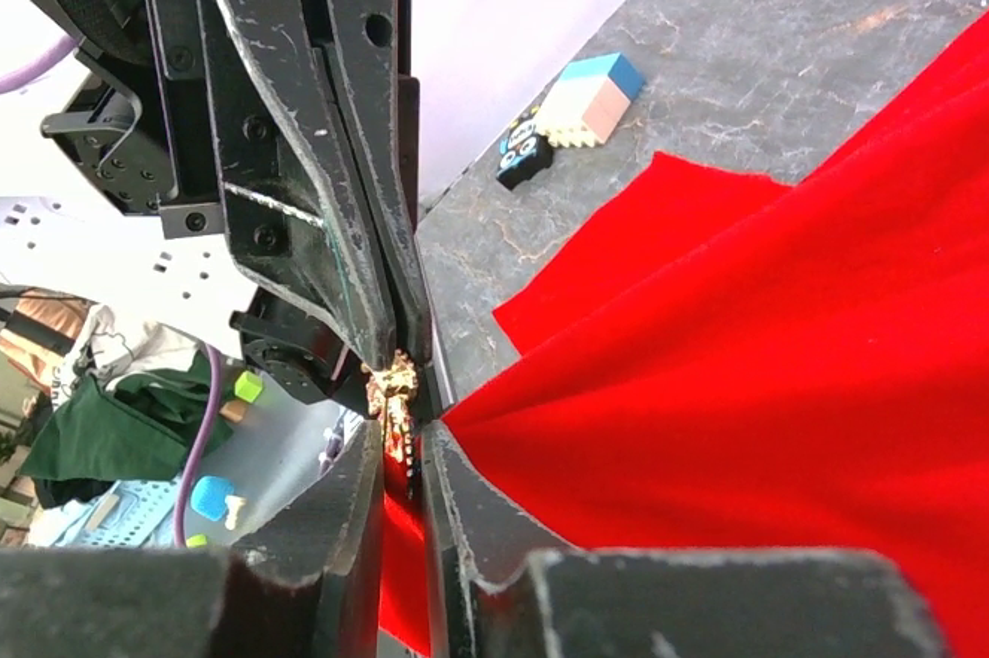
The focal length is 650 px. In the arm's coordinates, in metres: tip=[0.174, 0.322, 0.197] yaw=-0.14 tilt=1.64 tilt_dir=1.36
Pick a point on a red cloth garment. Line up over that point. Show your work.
Red cloth garment: pixel (778, 368)
Spot straight below the gripper: (402, 431)
Error right in the image ≈ 0.054 m
Error up in the image ≈ 0.081 m
Image right, in the arm's axes = (cos(yaw), sin(yaw)) = (cos(-0.14), sin(-0.14)) = (0.990, -0.140)
Image up, in the arm's axes = (-sin(yaw), cos(yaw)) = (0.140, 0.990)
Move = error right * image right + error up * image up = 0.054 * (0.990, -0.140) + 0.081 * (0.140, 0.990) = (0.065, 0.073) m
New position = tip + move = (0.174, 0.322) + (0.065, 0.073) = (0.239, 0.395) m
Distance to move = sqrt(0.065^2 + 0.073^2) = 0.098 m
Lined up before moving (within 0.02 m)? 0.098 >= 0.02, so no
